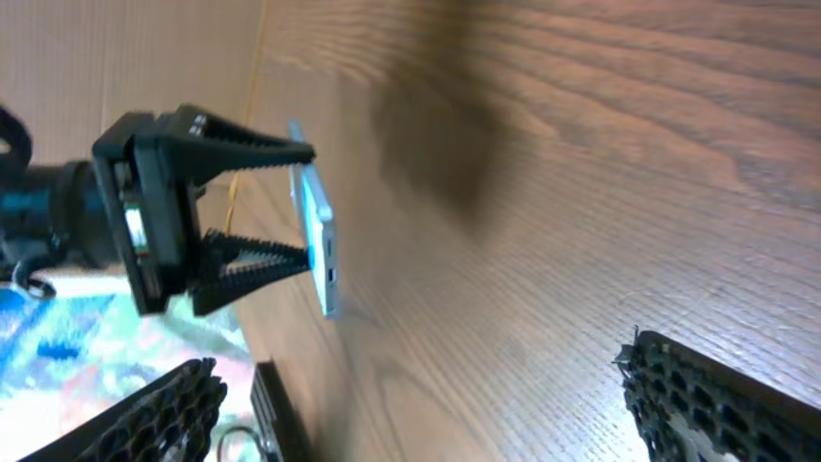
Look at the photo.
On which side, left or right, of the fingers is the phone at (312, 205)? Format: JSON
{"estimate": "left"}

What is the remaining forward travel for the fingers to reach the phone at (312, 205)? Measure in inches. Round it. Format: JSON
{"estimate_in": 5}

